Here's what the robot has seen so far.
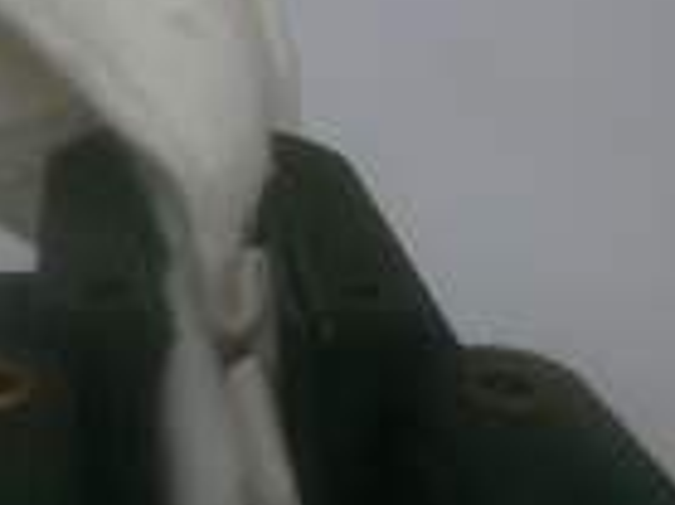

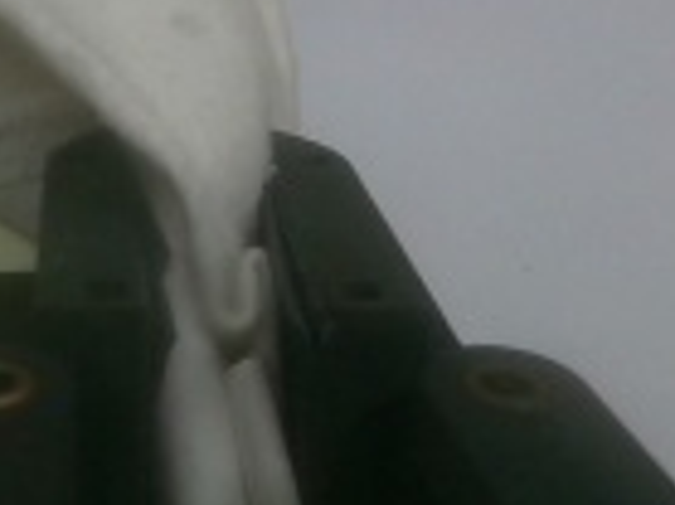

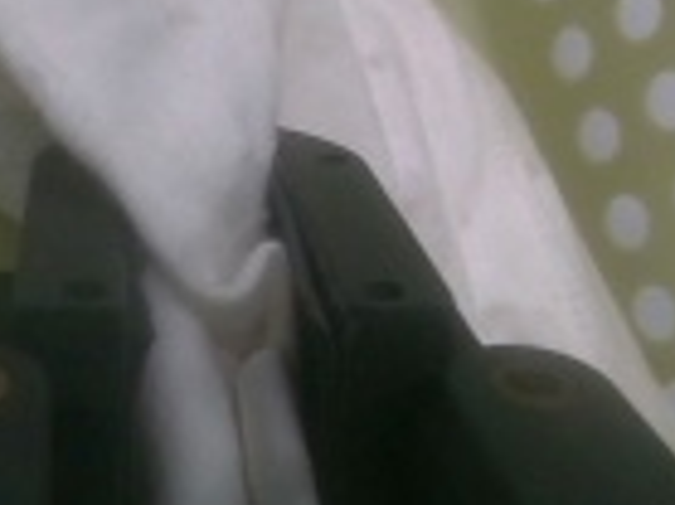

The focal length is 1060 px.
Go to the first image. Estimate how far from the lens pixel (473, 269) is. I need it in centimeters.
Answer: roughly 42.3 cm
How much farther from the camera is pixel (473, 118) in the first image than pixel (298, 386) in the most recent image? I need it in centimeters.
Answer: 35.9 cm
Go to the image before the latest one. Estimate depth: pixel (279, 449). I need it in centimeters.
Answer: roughly 8.7 cm
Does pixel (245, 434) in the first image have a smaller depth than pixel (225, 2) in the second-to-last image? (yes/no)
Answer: yes
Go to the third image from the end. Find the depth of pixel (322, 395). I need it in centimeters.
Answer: roughly 8.0 cm
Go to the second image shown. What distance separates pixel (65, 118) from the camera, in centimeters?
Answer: roughly 10.8 cm
